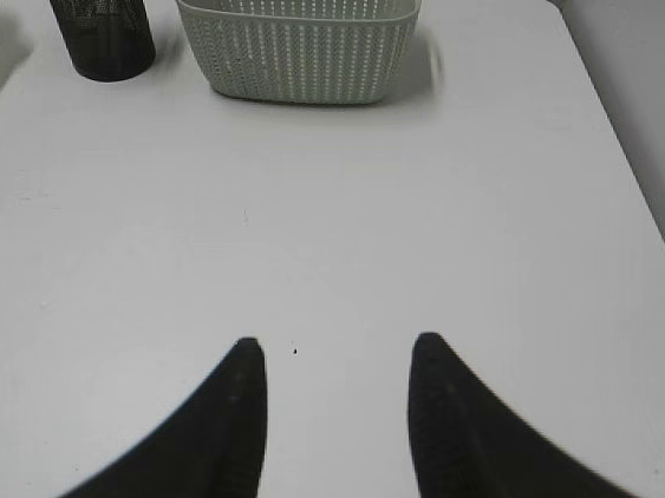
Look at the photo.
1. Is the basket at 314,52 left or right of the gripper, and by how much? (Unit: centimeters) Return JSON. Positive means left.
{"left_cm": 1.4}
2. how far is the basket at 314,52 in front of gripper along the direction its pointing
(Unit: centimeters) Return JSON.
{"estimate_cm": 39.4}
